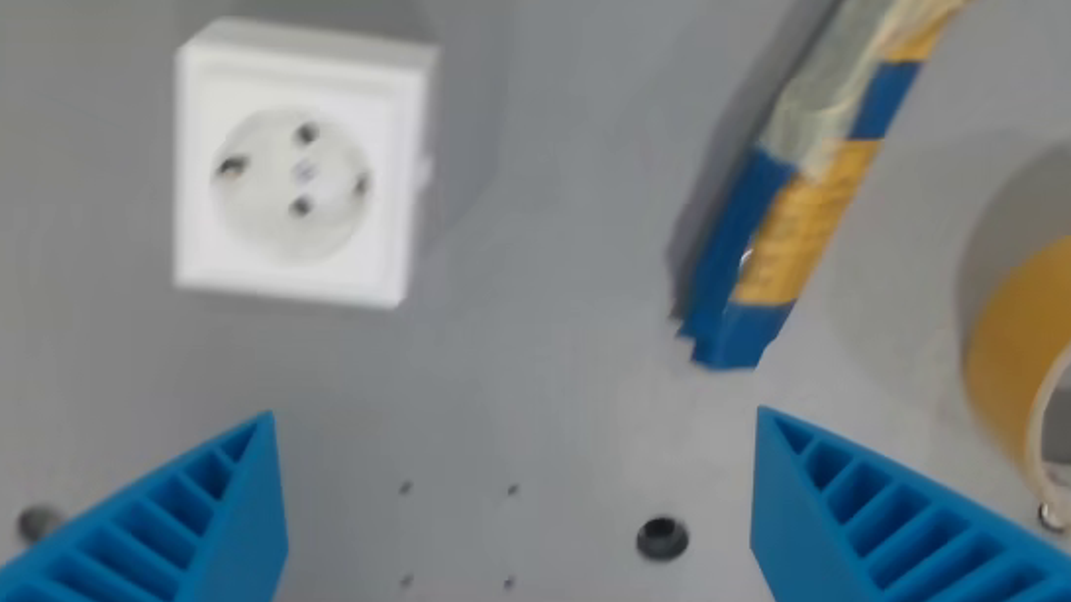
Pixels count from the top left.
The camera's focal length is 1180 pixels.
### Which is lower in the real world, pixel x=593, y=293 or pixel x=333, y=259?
Pixel x=593, y=293

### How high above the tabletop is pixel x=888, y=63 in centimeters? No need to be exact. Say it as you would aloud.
Three centimetres

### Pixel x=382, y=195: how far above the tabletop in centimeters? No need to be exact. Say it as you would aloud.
Five centimetres

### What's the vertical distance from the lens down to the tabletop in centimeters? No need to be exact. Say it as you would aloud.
Thirty-six centimetres

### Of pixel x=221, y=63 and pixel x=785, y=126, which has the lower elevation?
Pixel x=785, y=126

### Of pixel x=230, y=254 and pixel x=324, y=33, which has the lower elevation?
Pixel x=324, y=33

